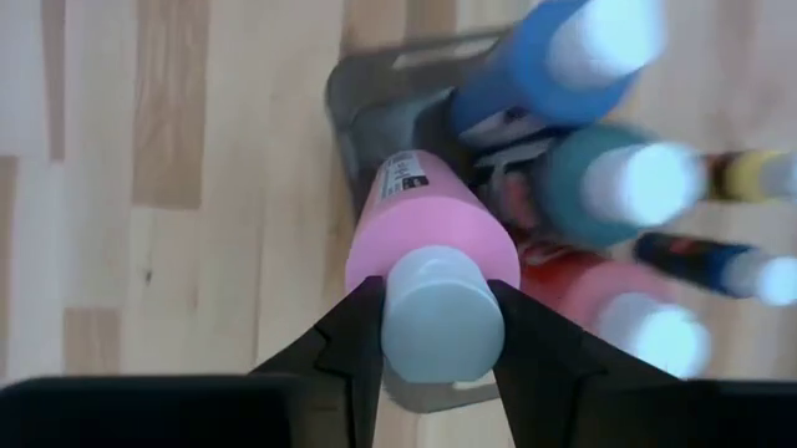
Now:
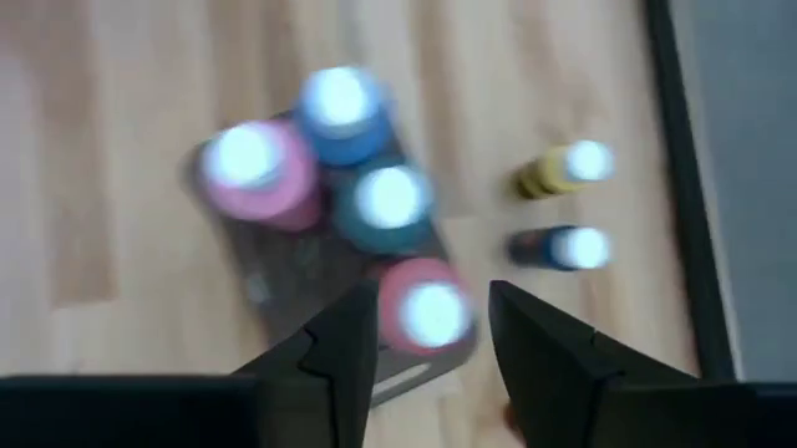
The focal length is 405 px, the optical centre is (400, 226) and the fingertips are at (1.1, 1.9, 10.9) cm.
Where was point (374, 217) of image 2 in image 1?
[620, 209]
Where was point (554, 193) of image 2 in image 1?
[730, 199]
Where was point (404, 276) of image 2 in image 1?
[612, 282]
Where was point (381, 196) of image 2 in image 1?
[642, 185]
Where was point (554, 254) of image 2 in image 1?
[725, 276]
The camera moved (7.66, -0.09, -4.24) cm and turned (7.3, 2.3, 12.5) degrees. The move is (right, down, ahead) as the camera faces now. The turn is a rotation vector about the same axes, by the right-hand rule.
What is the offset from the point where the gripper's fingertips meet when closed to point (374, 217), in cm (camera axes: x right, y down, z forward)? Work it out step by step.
Match in image 1: (620, 209)
Lens distortion: small
Corrected for the turn = (620, 209) rotated by (-7.3, -2.3, -12.5) degrees = (595, 216)
Shift in x = 595 - 374 = 221 px
Pixels from centre = 595 - 400 = 195 px
Depth = (focal length * move right - pixels from centre * move ahead) / shift = (405 * 7.66 - 195 * (-4.24)) / 221 = (3102.3 - (-826.8)) / 221 = 3929.1 / 221 = 17.8 cm
Right of the camera = (x - centre x) * depth / focal length = (374 - 400) * 17.8 / 405 = -1.1 cm
Down from the camera = (y - centre y) * depth / focal length = (217 - 226) * 17.8 / 405 = -0.4 cm
Offset = (right, down, depth) - fingertips = (-1.1, -0.4, 17.8) - (1.1, 1.9, 10.9) = (-2.2, -2.3, 6.9) cm
Between the fingers? no
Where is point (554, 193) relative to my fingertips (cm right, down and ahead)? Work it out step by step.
Match in image 1: (730, 199)
Lens distortion: small
Corrected for the turn = (730, 199) rotated by (-7.3, -2.3, -12.5) degrees = (693, 184)
Shift in x = 693 - 554 = 139 px
Pixels from centre = 693 - 400 = 293 px
Depth = (focal length * move right - pixels from centre * move ahead) / shift = (405 * 7.66 - 293 * (-4.24)) / 139 = (3102.3 - (-1242.32)) / 139 = 4344.62 / 139 = 31.3 cm
Right of the camera = (x - centre x) * depth / focal length = (554 - 400) * 31.3 / 405 = 11.9 cm
Down from the camera = (y - centre y) * depth / focal length = (193 - 226) * 31.3 / 405 = -2.6 cm
Offset = (right, down, depth) - fingertips = (11.9, -2.6, 31.3) - (1.1, 1.9, 10.9) = (10.8, -4.5, 20.4) cm
Between the fingers? no
